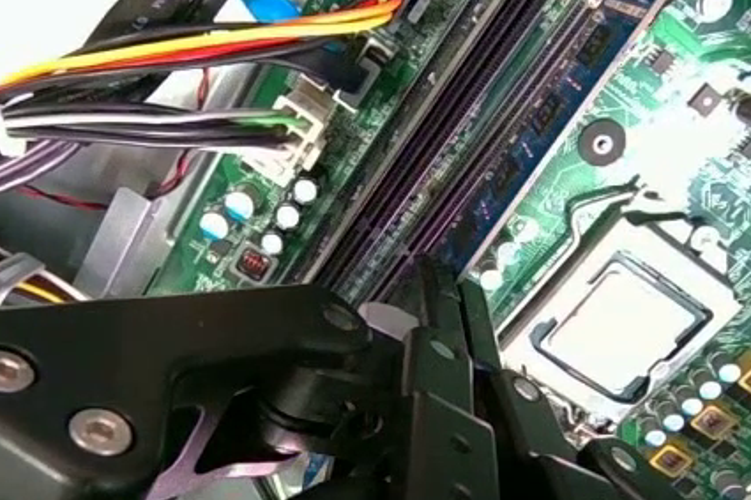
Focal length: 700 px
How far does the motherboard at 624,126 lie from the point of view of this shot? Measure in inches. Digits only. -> 6.9
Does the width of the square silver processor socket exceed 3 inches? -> no
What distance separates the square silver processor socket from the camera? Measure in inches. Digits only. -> 7.7
